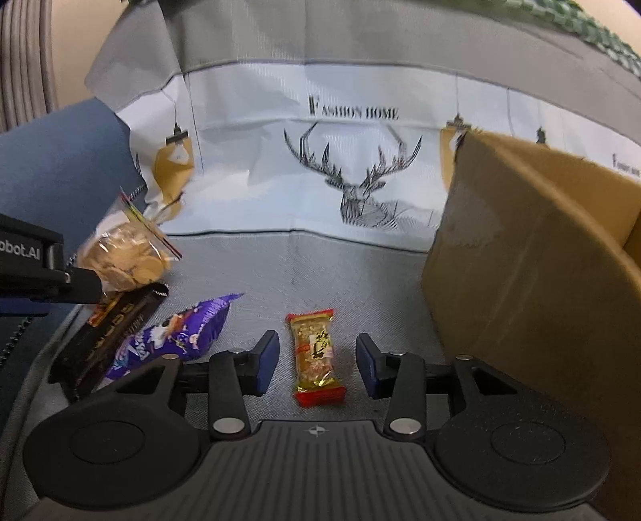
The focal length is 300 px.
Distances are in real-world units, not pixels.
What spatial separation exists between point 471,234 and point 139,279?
221mm

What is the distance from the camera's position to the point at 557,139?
35.9 centimetres

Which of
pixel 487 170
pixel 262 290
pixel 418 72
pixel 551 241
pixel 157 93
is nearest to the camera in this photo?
pixel 551 241

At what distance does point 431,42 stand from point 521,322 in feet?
1.390

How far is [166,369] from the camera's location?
0.078 metres

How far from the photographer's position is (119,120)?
0.259 metres

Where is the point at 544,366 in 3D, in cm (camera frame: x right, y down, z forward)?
(8.8, 3.8, 8.7)

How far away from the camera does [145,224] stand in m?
0.194

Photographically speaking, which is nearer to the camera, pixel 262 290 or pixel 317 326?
pixel 317 326

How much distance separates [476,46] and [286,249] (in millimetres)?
430

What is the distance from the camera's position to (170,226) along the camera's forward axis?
11.31 inches

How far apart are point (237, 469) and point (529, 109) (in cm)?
56.1

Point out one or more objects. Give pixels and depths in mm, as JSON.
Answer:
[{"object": "red-and-gold snack bar", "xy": [315, 355], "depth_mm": 172}, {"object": "deer-print cloth", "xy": [353, 168], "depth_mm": 389}, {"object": "cardboard box", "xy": [533, 281], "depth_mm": 100}]

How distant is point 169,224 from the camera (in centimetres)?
29.0

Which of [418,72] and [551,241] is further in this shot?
[418,72]

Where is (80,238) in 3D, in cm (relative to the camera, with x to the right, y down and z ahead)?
(-22.6, -2.9, 21.8)

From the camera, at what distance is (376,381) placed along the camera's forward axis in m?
0.091

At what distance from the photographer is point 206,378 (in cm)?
8.3
